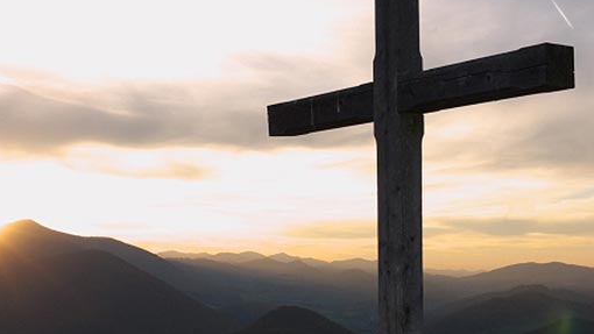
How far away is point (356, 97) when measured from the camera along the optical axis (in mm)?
6121

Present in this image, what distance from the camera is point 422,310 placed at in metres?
5.61

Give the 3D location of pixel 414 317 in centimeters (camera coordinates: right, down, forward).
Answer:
(77, 100, 539)

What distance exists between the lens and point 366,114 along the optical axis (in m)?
6.05

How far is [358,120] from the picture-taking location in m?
6.14

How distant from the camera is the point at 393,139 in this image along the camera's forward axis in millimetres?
5699

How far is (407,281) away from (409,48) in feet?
5.39

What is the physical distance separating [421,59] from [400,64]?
18 cm

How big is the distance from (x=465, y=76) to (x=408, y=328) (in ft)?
5.60

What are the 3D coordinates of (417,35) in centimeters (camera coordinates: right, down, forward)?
(83, -92, 583)

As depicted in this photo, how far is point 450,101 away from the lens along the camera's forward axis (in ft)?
18.1

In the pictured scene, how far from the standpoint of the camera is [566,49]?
520cm

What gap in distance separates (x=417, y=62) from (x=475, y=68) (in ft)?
1.69

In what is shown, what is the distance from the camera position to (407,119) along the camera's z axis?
5.73 meters

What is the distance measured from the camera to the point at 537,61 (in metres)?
5.12

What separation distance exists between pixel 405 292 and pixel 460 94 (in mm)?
1355

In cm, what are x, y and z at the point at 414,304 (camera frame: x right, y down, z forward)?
(77, 92, 544)

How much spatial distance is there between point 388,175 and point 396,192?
0.47ft
